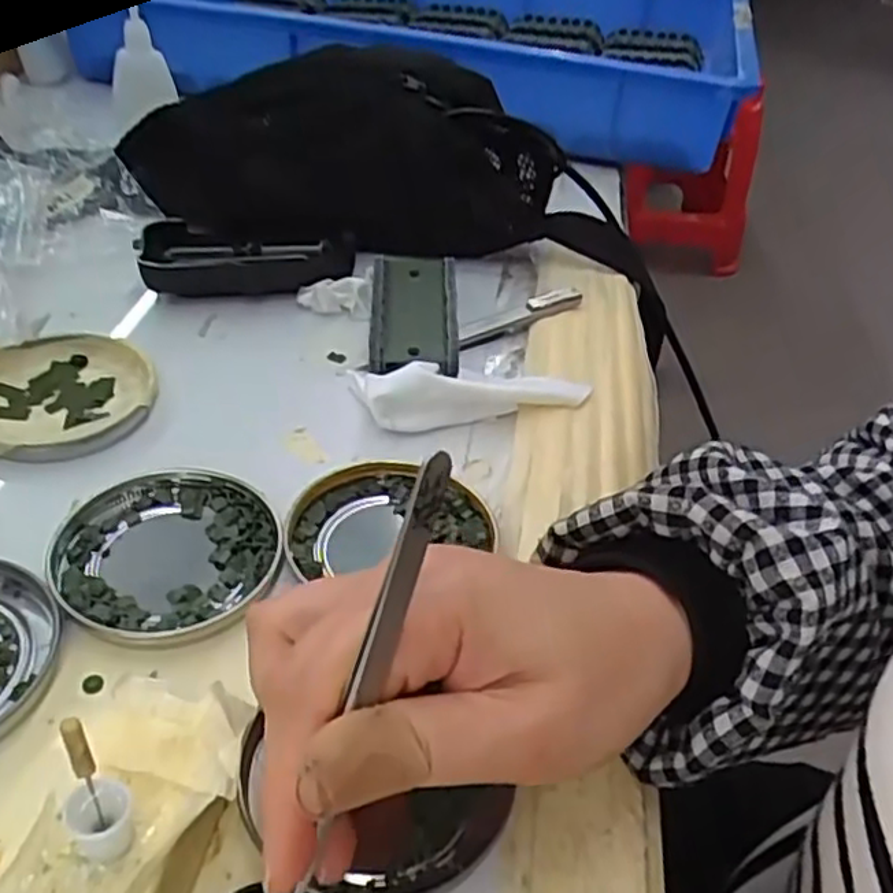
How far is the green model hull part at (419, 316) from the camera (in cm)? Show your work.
Endpoints: (385, 256), (385, 374)
Physical span ≈ 6.1 cm
Span in the image = 374 − 256 = 118 px
Focal length ≈ 830 px
Distance from the camera = focal length × physical span / span in the image = 830 × 6.1 / 118 = 42.9 cm
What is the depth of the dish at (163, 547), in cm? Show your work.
Endpoints: (46, 556), (282, 556)
Physical span ≈ 8.6 cm
Span in the image = 282 − 46 = 236 px
Distance from the camera = focal length × physical span / span in the image = 830 × 8.6 / 236 = 30.2 cm
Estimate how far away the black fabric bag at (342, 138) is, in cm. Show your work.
Endpoints: (130, 129), (566, 164)
Physical span ≈ 25.9 cm
Span in the image = √((566 − 130)² + (164 − 129)²) = 437 px
Distance from the camera = focal length × physical span / span in the image = 830 × 25.9 / 437 = 49.2 cm
